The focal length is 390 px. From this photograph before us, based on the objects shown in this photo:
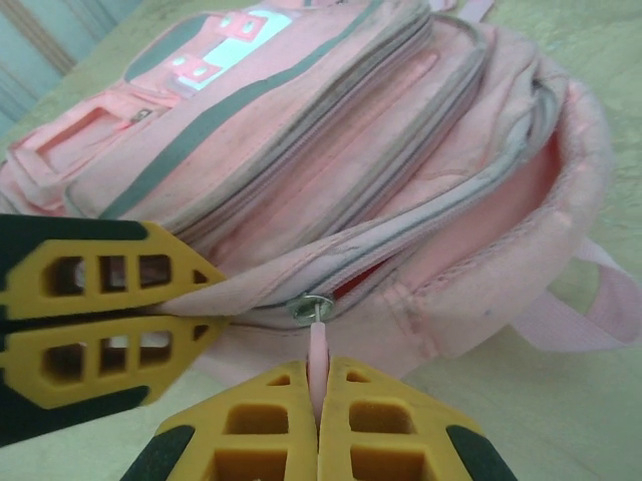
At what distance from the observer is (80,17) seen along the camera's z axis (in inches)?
24.86

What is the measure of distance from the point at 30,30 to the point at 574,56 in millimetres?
715

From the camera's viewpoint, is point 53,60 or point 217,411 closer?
point 217,411

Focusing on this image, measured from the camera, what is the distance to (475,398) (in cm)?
21.6

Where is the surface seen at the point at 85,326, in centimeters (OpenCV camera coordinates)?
(-5.6, 2.1, 9.2)

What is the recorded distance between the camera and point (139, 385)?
0.332 feet

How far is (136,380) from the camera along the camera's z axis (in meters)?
0.101

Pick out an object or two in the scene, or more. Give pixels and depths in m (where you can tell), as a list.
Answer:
- pink webbing strap [602, 301]: 0.221 m
- slider [310, 309]

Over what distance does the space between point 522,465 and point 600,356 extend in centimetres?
7.2

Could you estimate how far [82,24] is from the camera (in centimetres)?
63.5

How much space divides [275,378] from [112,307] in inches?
1.86

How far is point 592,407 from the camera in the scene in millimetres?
199

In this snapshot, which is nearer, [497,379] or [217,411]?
[217,411]

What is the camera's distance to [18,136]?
20.48 inches

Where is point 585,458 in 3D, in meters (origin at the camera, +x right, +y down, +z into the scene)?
(0.128, 0.107, 0.189)

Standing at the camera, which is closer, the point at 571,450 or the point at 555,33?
the point at 571,450

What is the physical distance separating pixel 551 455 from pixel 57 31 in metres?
0.803

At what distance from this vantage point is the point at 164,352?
108mm
